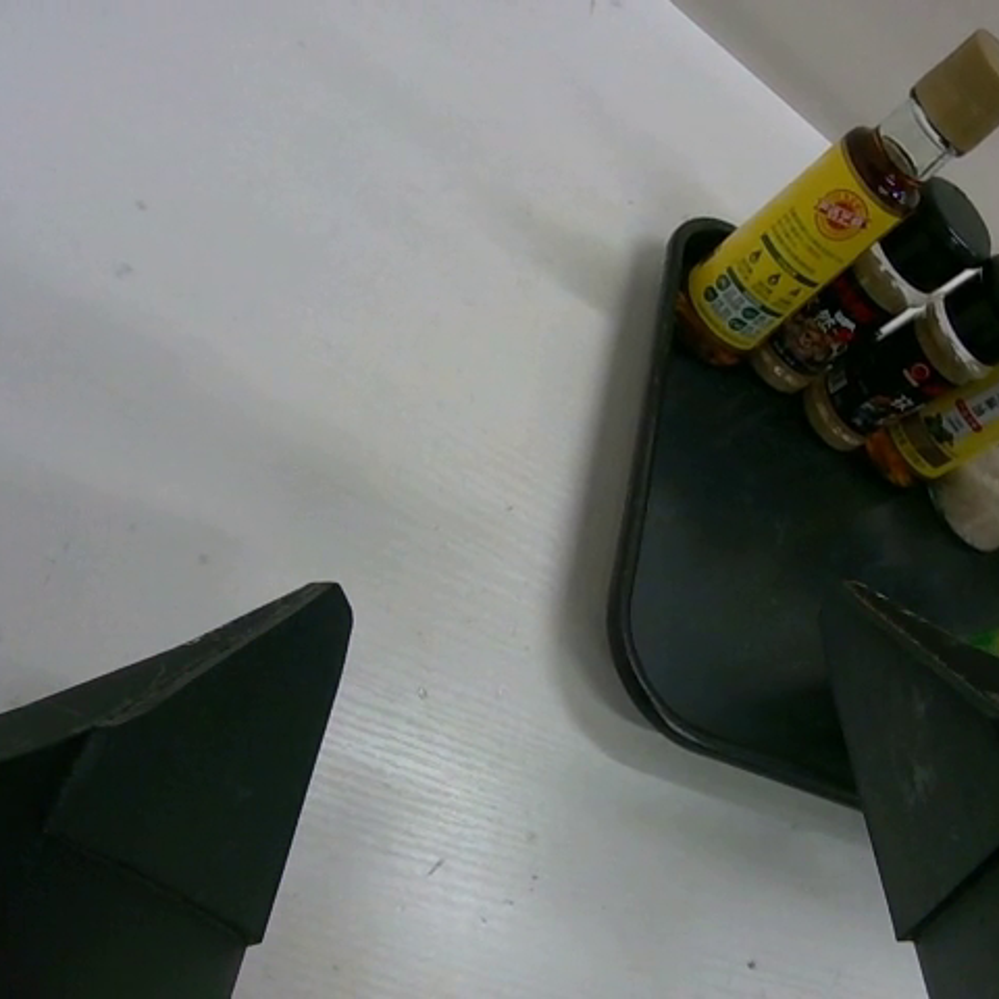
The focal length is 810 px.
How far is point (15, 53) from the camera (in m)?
0.232
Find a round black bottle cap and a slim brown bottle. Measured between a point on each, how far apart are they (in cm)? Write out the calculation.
Round black bottle cap: pixel (943, 240), depth ≈ 30.3 cm
Slim brown bottle: pixel (860, 188), depth ≈ 28.2 cm
Gap in the image plane ≈ 3.9 cm
Depth gap = 30.3 − 28.2 = 2.1 cm
Total distance = √(gap in the image plane² + depth gap²) = √(3.9² + 2.1²) = 4.4 cm
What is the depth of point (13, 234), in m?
0.211
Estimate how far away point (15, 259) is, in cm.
20.9
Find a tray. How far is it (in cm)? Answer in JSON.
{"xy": [750, 519], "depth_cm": 33.4}
